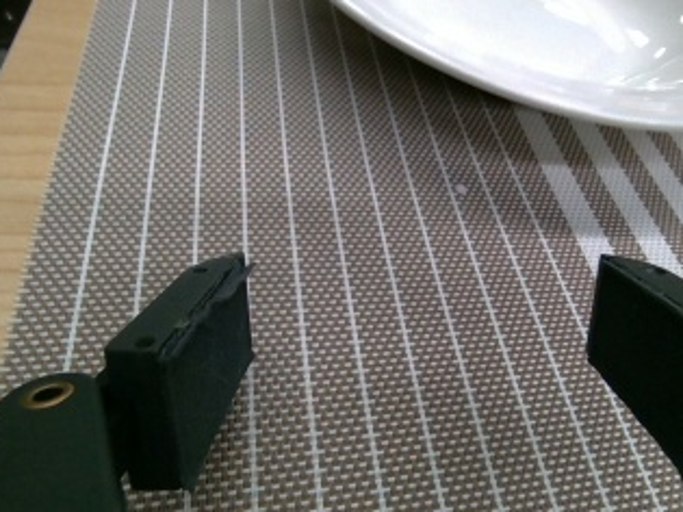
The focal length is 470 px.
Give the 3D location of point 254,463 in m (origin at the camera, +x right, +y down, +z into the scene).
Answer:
(-0.018, 0.043, 0.100)

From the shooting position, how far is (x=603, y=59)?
205mm

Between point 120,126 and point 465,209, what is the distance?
0.108 metres

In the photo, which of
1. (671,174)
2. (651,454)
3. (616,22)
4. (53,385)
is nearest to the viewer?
(53,385)

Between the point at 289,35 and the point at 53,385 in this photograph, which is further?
the point at 289,35

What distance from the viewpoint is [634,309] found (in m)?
0.077

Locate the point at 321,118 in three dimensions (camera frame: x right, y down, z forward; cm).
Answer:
(-0.6, -4.6, 16.0)

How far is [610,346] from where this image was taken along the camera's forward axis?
83mm

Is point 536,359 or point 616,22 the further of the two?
point 616,22

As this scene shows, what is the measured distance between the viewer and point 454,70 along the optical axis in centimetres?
12.4

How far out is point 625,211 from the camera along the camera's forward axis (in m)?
0.153

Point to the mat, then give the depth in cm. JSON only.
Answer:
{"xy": [397, 276], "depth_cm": 12.9}

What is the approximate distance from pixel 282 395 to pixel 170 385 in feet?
0.156

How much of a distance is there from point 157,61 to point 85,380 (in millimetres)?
134

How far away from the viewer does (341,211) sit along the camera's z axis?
13.9cm

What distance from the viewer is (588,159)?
0.166 meters

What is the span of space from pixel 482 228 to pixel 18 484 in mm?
123

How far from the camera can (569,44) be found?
0.208m
